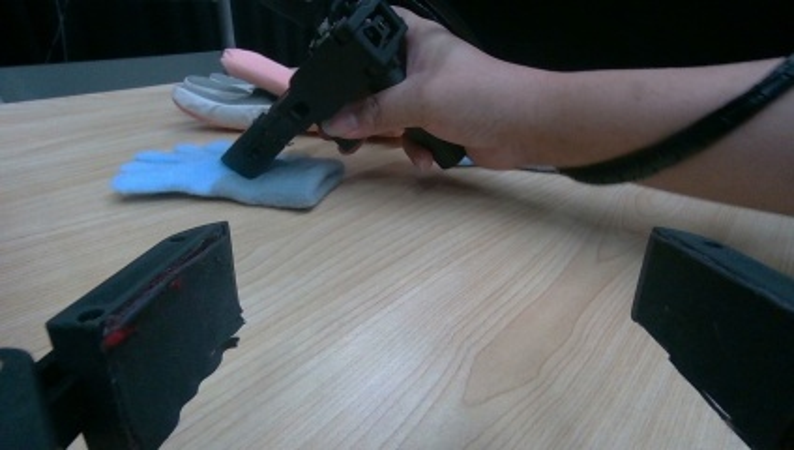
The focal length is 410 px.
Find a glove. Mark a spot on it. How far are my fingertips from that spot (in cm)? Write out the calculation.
Where the fingertips would meet: pixel (431, 252), depth ≈ 11.4 cm
Glove: pixel (225, 175), depth ≈ 25.8 cm
Ahead = object depth − fingertip depth = 25.8 − 11.4 = 14.4 cm
Right of the fingertips ≈ -11.9 cm
Down from the fingertips ≈ -3.9 cm
Straight-line distance = √(ahead² + right² + down²) = √(14.4² + (-11.9)² + (-3.9)²) = 19.1 cm
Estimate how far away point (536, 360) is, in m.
0.165
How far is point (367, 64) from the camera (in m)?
0.208
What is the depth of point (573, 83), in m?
0.213
